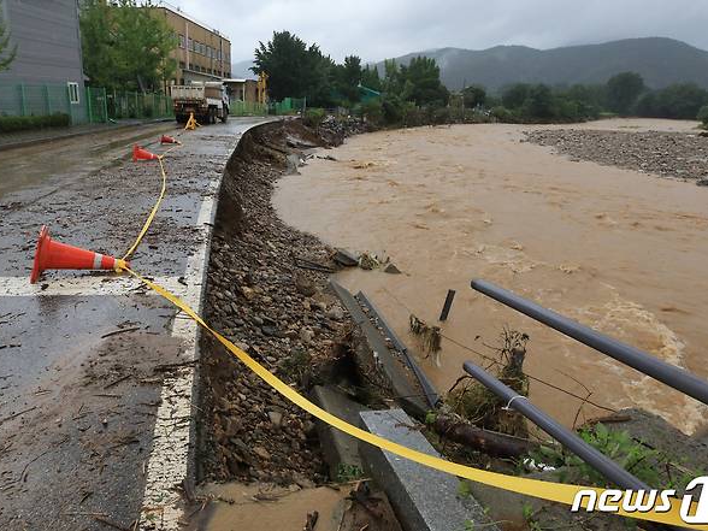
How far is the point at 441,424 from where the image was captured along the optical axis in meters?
3.11

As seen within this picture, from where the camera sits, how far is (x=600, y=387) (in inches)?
221

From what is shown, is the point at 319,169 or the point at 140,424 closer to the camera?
the point at 140,424

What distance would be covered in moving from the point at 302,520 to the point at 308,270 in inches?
237

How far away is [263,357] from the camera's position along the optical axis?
4320mm

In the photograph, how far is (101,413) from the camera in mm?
2645

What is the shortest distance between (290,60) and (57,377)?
61277mm

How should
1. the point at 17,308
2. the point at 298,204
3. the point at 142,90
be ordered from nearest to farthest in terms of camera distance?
the point at 17,308 < the point at 298,204 < the point at 142,90

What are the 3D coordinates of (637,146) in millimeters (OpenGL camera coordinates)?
(19722, 8301, -34956)

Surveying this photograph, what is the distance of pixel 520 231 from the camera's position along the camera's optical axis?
11.7 m

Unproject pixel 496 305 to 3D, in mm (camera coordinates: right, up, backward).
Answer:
(2096, -585, -7333)

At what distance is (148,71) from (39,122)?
15.0 meters

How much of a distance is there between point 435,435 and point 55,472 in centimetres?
203

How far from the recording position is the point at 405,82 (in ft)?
240

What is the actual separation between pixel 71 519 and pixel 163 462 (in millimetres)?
426

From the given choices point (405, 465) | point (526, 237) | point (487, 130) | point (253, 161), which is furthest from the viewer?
point (487, 130)

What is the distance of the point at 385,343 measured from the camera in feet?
18.1

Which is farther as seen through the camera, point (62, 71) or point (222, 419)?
point (62, 71)

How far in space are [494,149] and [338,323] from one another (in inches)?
1149

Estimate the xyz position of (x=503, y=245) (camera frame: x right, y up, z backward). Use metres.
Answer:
(3.16, 0.43, -10.54)

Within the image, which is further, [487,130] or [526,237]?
[487,130]

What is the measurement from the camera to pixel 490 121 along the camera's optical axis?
68.7 m

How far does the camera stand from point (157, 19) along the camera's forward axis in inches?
1297
